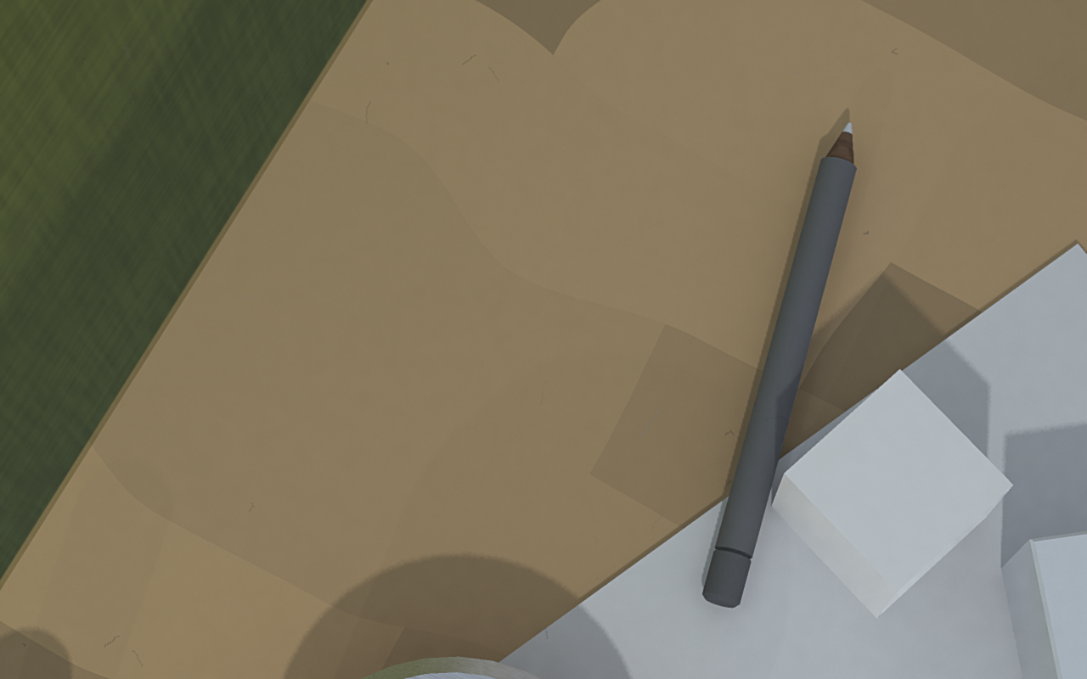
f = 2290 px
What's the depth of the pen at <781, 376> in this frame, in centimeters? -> 54.3cm
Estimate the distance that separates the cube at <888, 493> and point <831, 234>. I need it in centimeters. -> 7.6cm
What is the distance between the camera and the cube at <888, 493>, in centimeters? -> 50.8cm
